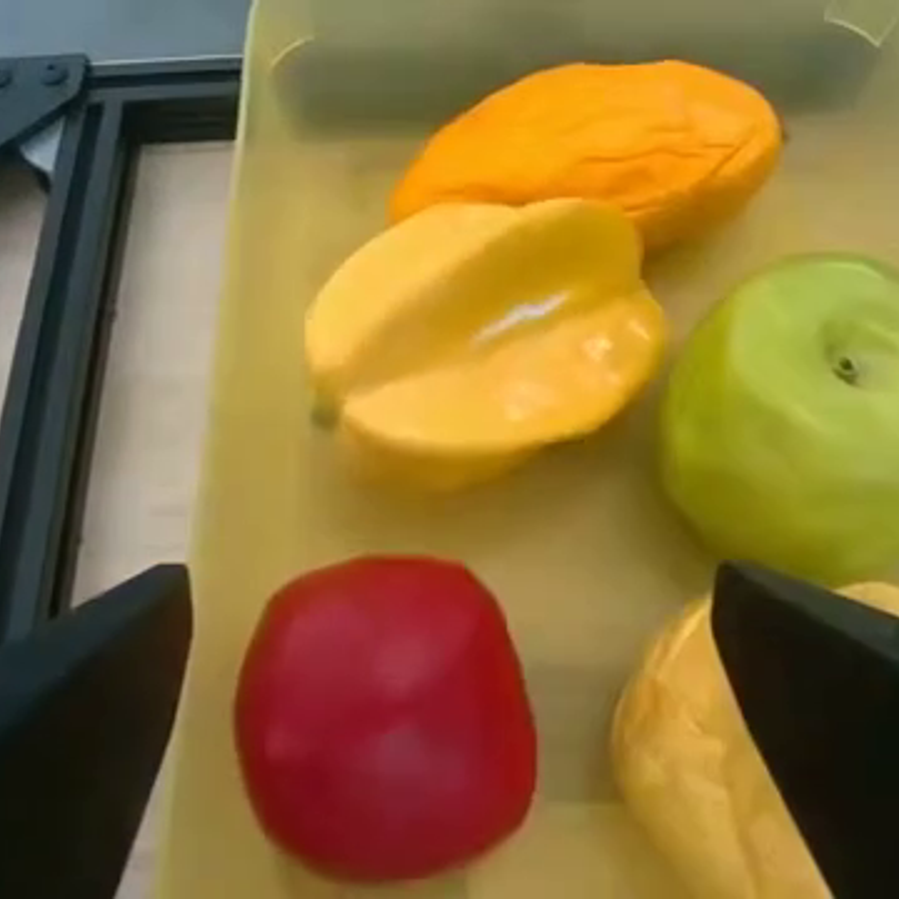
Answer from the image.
Considering only the image's vertical axis, the way the green apple lies from the red round fruit at 385,712 is up.
toward the yellow fruit at 710,750, the camera-relative depth direction for the orange mango: closer
direction to move the green apple to reach the orange mango, left or right: left
As seen in the photo, from the yellow fruit at 710,750 the gripper is off to the left.
Since the orange mango won't move, the red round fruit at 385,712 must go to the right in the image to meet it.
Since the yellow starfruit won't move, the yellow fruit at 710,750 must go to the left in the image to meet it.
For the yellow starfruit versus the yellow fruit at 710,750 in the camera frame, the vertical direction is up.
